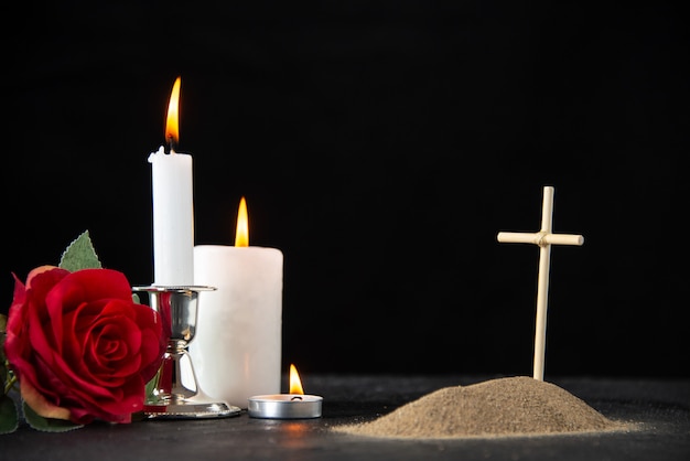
Find the depth of the mound of sand. Answer in cm.
Answer: 83.5 cm
How far from the camera would you say the red rose is? Answer in cm.
Answer: 83.6 cm
Between the cross vertical post at column 545, row 270 and the silver candlestick holder at column 178, row 358, what's the distance? Answer in cm.
Answer: 21.2 cm
Depth of the cross vertical post from the viewer? Answer in cm.
Answer: 95.8 cm
Distance from camera to the candle flame at column 173, row 116: does it exceed 150 cm?
Answer: No
